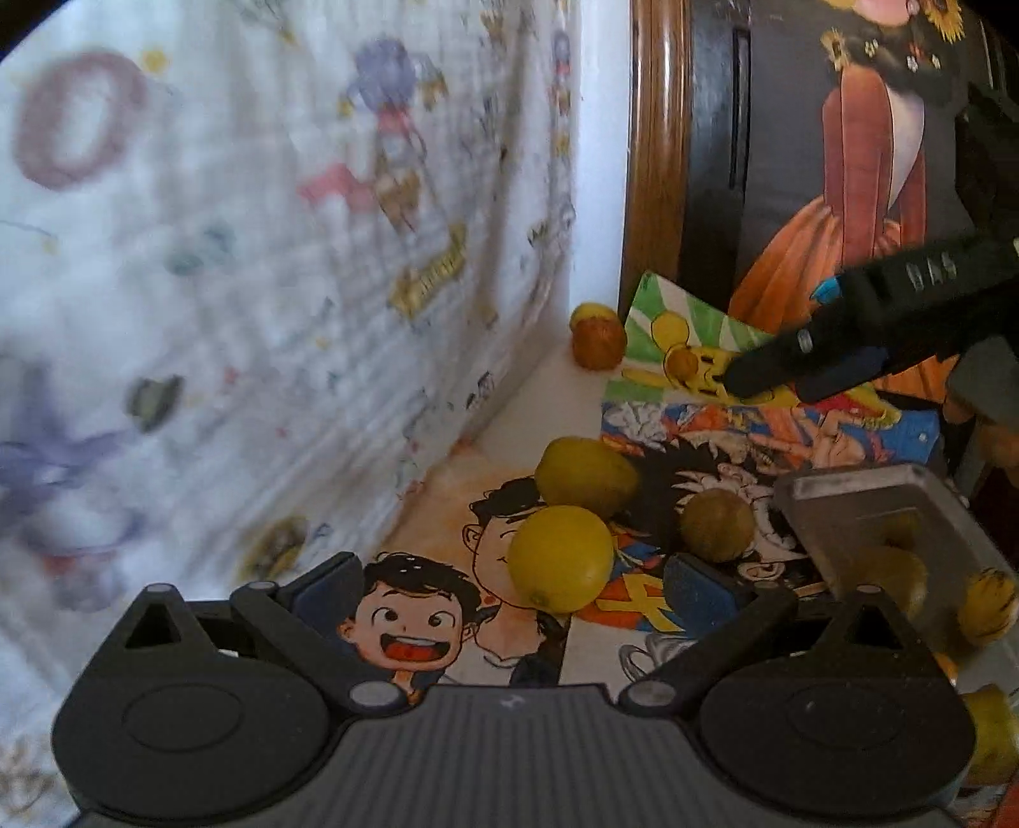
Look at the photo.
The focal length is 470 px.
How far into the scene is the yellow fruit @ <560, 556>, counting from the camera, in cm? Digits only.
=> 23.0
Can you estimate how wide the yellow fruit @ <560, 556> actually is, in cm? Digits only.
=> 5.5
